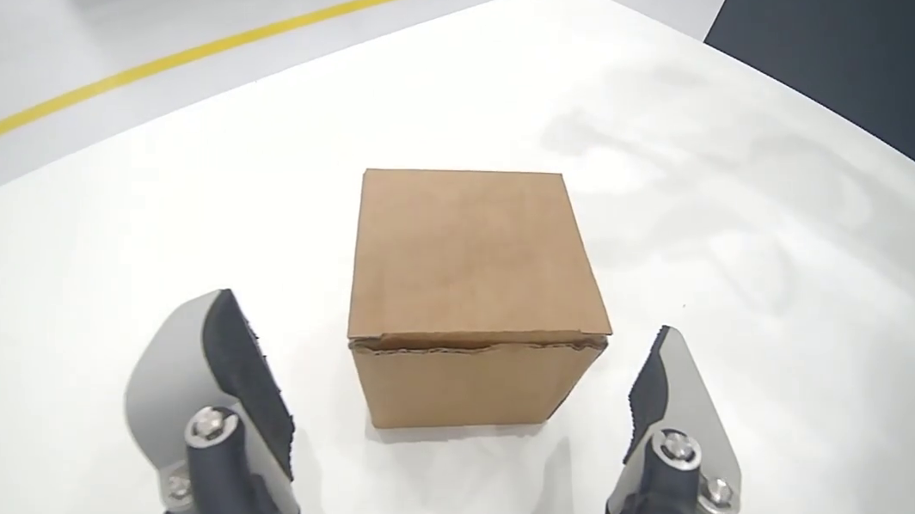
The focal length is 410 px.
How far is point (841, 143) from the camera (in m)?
0.340
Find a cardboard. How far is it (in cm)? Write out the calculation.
Pixel: (479, 315)
Endpoints: (351, 299), (601, 299)
Size in pixels = 601 - 351 = 250 px
Real size ≈ 8.1 cm
Distance from the camera = focal length * real size / size in pixels = 410 * 8.1 / 250 = 13.3 cm
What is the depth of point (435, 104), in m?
0.331
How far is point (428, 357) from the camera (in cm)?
13.4
